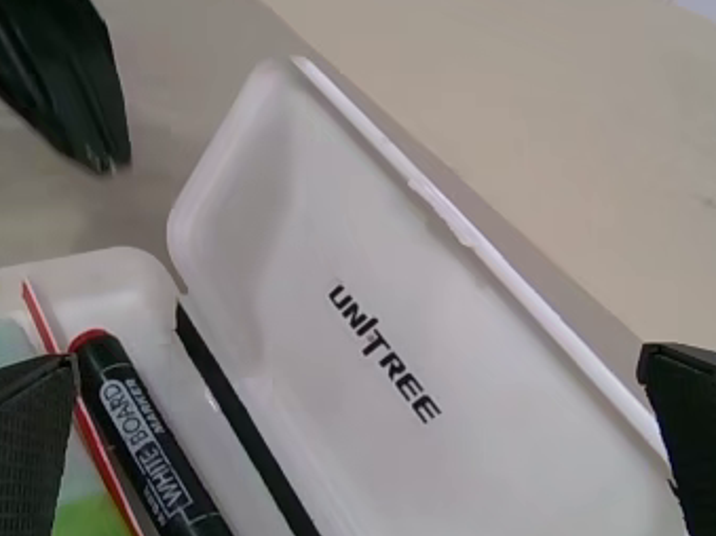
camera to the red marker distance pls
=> Roughly 21.9 cm.
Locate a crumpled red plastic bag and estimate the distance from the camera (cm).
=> I don't see a crumpled red plastic bag.
